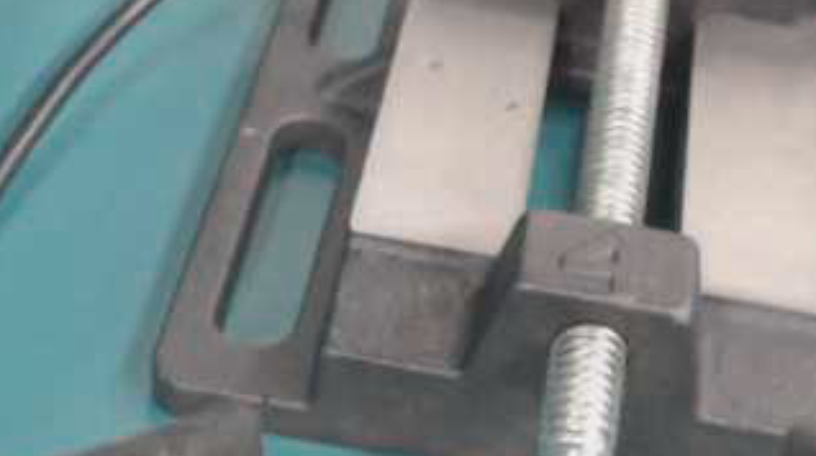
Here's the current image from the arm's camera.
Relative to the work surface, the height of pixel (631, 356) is 4 cm.
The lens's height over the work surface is 26 cm.
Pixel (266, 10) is 0 cm above the work surface.
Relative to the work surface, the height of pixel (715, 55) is 3 cm.
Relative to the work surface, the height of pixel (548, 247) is 5 cm.
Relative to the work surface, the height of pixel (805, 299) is 3 cm.
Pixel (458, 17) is 3 cm above the work surface.
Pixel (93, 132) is 0 cm above the work surface.
